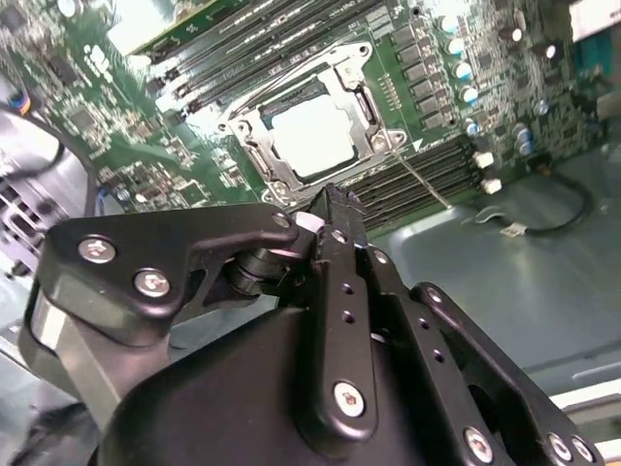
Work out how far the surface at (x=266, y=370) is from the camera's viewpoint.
The depth is 0.069 m.
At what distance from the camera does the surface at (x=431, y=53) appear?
About 0.211 m.
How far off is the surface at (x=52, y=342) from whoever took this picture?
Approximately 0.071 m.
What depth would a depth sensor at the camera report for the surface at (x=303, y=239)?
I'd say 0.119 m.
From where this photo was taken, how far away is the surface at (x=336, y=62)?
Somewhere near 0.213 m.
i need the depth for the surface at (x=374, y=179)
Roughly 0.252 m from the viewpoint.
